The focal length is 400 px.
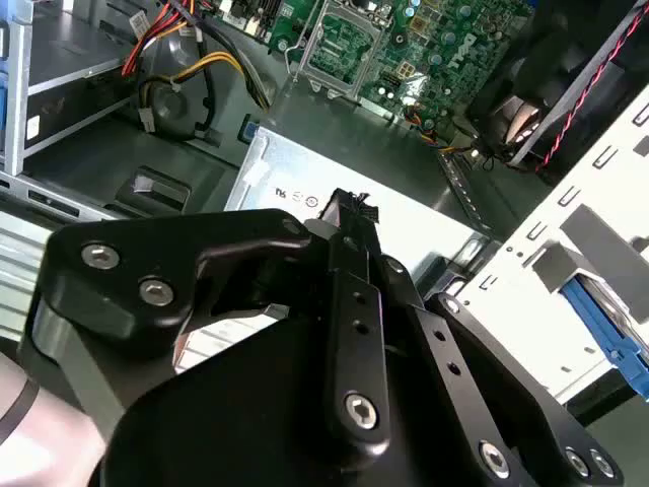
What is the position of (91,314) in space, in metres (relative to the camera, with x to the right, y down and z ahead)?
(-0.039, 0.012, 0.067)

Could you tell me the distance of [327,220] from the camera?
155mm

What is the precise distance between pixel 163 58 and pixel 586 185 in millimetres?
308

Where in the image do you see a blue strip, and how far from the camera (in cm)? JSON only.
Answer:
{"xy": [607, 330], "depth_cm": 32.3}

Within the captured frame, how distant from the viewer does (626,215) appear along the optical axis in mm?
375

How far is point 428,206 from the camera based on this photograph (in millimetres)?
214

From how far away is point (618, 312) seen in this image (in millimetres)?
334

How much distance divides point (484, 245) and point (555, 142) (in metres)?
0.07

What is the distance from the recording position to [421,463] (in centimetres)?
6.9

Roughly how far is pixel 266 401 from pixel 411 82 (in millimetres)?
295

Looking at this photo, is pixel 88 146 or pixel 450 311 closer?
pixel 450 311

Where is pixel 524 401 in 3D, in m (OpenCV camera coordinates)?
(0.046, 0.037, 0.091)

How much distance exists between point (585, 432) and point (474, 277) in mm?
135

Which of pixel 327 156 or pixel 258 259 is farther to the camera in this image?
pixel 327 156

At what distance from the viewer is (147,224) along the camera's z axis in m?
0.09

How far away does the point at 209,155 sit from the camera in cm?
36.0

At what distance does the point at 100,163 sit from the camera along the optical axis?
271mm

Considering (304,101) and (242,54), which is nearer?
(304,101)
